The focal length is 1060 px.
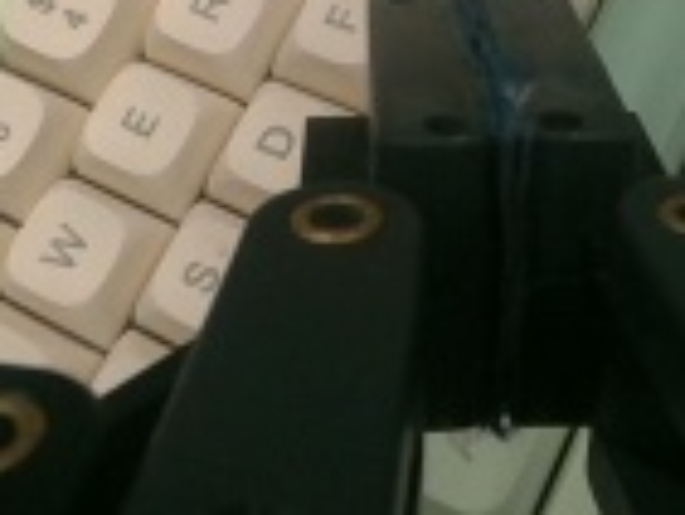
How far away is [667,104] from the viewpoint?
4.91 inches

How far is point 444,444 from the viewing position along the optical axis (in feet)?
0.396

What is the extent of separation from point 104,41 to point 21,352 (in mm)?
42

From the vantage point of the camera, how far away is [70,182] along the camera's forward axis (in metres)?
0.141

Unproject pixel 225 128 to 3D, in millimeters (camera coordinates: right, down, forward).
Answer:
(-15, -17, 141)

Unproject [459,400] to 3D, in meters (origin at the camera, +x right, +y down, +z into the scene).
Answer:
(0.010, 0.012, 0.088)

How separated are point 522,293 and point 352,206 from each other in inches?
0.66

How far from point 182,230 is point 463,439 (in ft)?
0.144

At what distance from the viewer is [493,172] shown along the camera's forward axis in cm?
8.3

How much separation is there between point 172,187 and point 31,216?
0.76 inches

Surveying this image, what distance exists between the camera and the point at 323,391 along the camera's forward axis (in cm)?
6.2

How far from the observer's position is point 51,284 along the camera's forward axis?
0.447 ft

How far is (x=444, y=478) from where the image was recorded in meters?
0.119

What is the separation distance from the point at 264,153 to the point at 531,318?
5.8 cm

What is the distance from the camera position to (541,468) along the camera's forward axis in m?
0.121

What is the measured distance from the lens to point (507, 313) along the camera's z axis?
86 mm

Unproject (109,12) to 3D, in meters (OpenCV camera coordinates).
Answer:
(-0.032, -0.034, 0.143)
